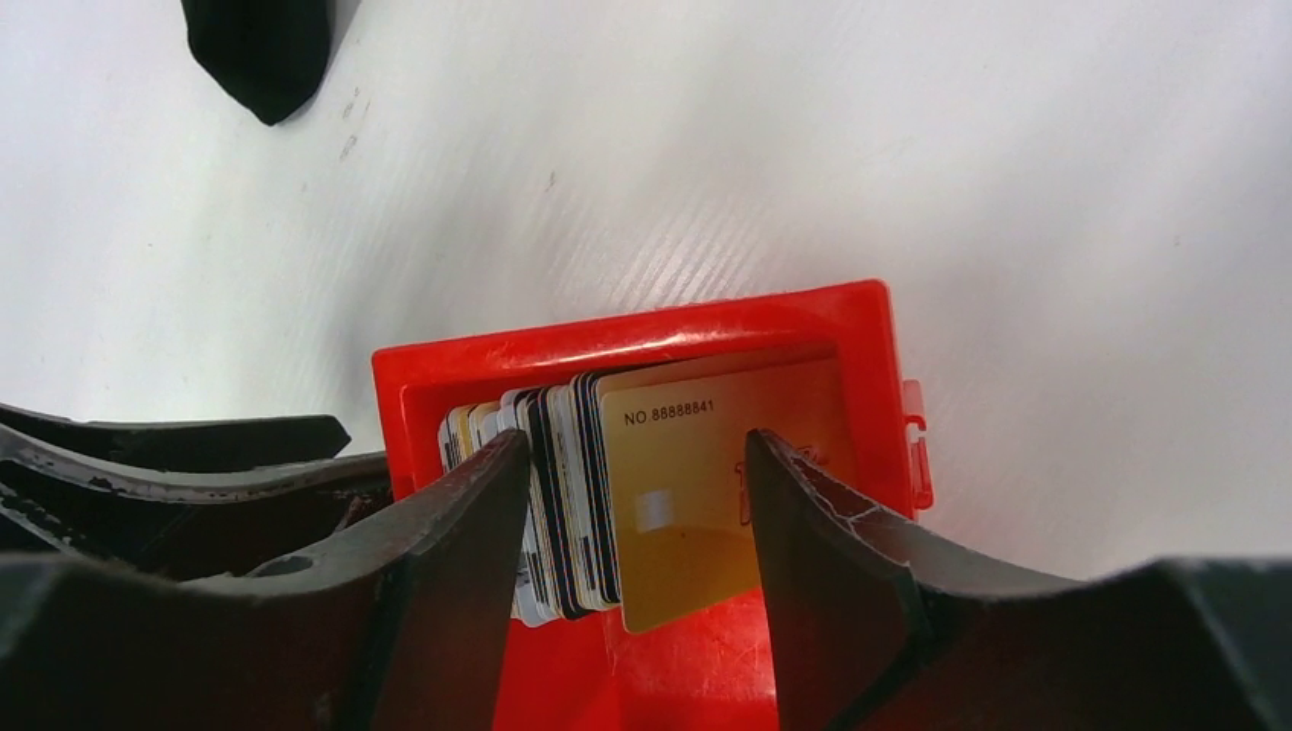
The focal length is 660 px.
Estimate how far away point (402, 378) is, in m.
0.158
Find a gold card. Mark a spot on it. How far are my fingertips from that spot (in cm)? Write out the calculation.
Where the fingertips would meet: pixel (635, 442), depth: about 15.0 cm
Gold card: pixel (675, 425), depth: about 14.2 cm
Ahead = object depth - fingertip depth = 14.2 - 15.0 = -0.8 cm
Right of the fingertips: about 0.9 cm
Down from the fingertips: about -0.4 cm
Straight-line distance = sqrt(ahead^2 + right^2 + down^2) = sqrt((-0.8)^2 + 0.9^2 + (-0.4)^2) = 1.3 cm
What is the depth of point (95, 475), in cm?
12.5
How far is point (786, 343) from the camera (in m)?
0.136
